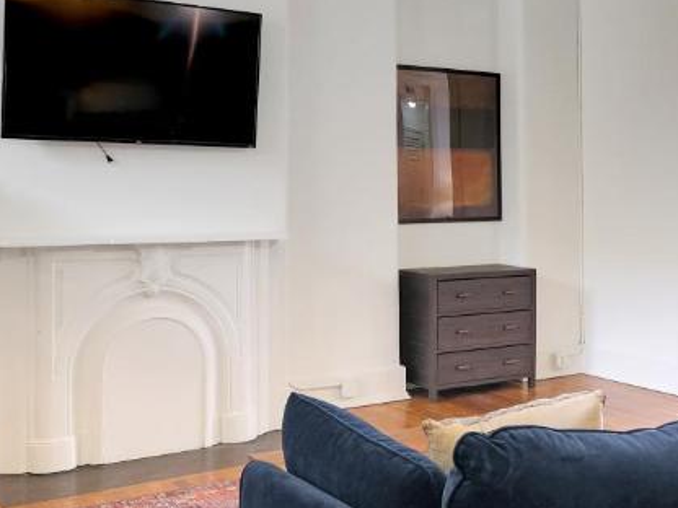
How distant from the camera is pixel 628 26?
5634mm

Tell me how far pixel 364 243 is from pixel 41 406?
186cm

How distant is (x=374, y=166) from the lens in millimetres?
5380

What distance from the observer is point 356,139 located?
5315mm

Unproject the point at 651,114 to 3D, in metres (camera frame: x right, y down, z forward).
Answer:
(1.82, -0.81, 5.52)

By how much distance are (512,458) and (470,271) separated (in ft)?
13.7

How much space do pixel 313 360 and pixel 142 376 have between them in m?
1.05

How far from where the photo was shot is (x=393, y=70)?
538cm

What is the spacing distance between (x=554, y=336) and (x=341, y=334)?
1501mm

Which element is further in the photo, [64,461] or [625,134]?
[625,134]

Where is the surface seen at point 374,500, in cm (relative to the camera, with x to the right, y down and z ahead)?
(6, 42, 170)

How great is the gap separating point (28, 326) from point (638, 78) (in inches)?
140

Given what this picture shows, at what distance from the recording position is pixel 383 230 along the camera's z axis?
5.45m

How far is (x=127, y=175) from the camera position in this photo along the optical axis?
4.49m

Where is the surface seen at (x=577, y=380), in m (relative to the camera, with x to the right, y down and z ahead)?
(1.47, 0.77, 5.96)

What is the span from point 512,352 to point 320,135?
1.68 meters

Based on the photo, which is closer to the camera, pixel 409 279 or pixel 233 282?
pixel 233 282

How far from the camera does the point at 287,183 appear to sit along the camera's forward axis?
16.4ft

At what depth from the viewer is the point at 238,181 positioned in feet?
15.6

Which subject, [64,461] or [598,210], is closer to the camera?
[64,461]

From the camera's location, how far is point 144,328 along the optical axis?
453 centimetres
